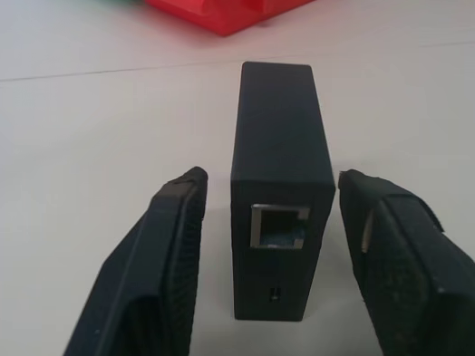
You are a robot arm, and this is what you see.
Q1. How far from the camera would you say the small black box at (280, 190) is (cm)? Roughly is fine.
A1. About 8 centimeters

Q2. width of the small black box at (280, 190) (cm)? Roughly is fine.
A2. About 2 centimeters

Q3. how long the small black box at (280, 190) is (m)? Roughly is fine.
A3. About 0.08 meters

